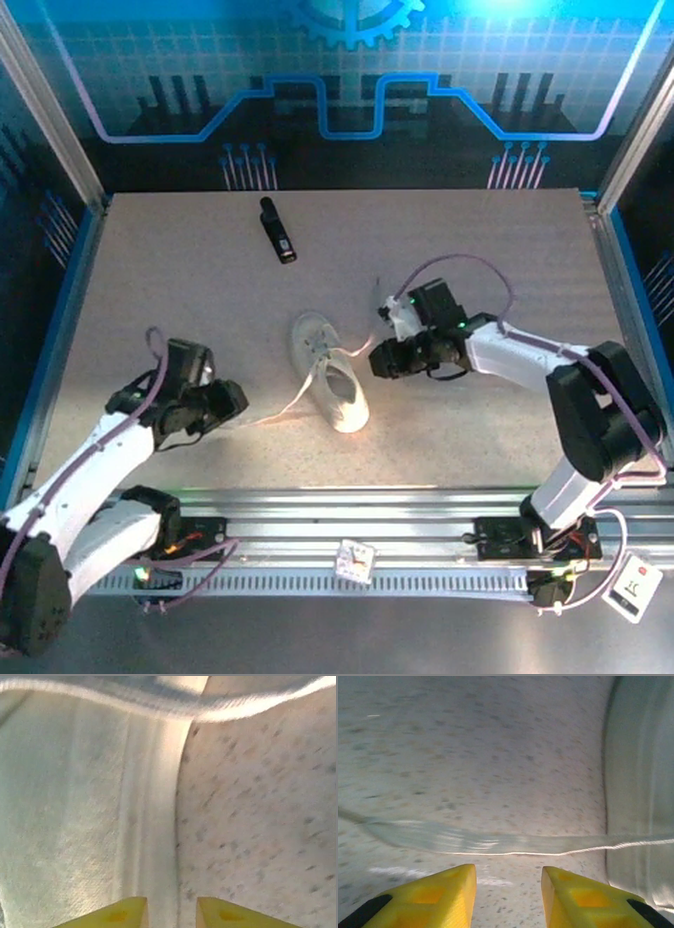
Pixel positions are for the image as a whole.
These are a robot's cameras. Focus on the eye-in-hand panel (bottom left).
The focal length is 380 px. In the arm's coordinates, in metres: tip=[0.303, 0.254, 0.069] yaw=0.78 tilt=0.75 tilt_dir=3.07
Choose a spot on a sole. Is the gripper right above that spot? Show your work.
Sole: at (157, 860)
Spot straight below the gripper: (251, 877)
Error right in the picture: about -0.032 m
Error up in the picture: about 0.006 m
Picture right, in the arm's axes = (cos(yaw), sin(yaw)) = (cos(0.78), sin(0.78)) = (0.711, 0.703)
Picture up, in the arm's axes = (-sin(yaw), cos(yaw)) = (-0.703, 0.711)
Move = error right * picture right + error up * picture up = -0.032 * (0.711, 0.703) + 0.006 * (-0.703, 0.711) = (-0.027, -0.018) m
Target = tip + move = (0.303, 0.254) + (-0.027, -0.018) = (0.276, 0.236) m
Length of the move = sqrt((-0.027)^2 + (-0.018)^2) = 0.032 m
Lined up (within 0.02 m)? 0.032 >= 0.02, so no
